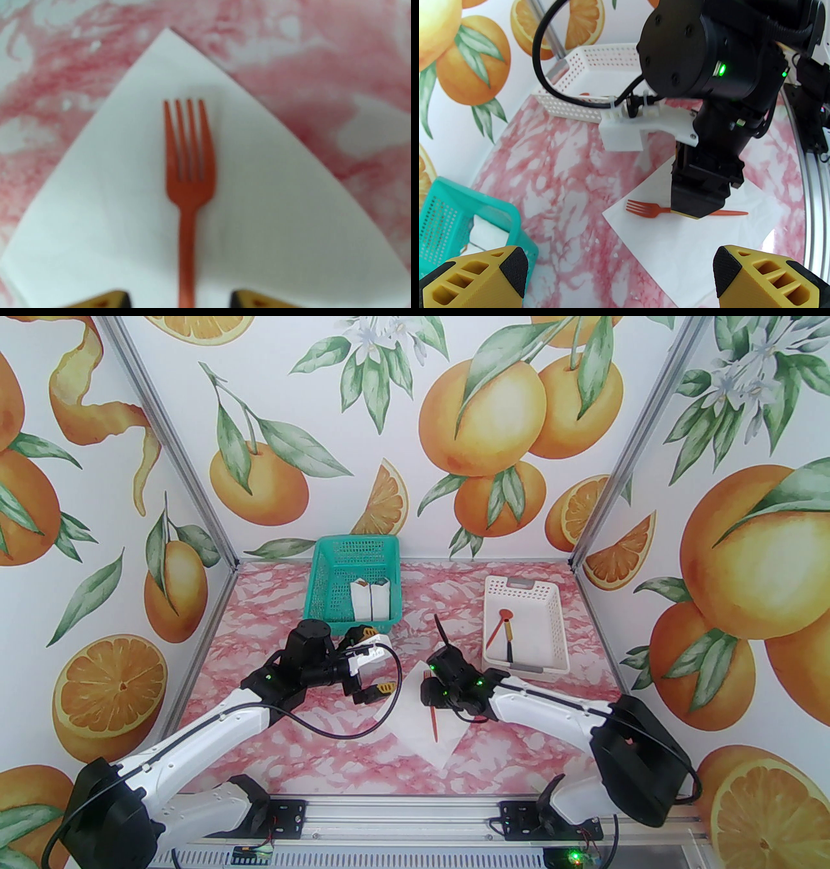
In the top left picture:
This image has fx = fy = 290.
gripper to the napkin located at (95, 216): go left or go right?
Left.
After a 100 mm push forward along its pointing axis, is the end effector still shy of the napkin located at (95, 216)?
Nope.
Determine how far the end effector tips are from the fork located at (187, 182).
56 mm.
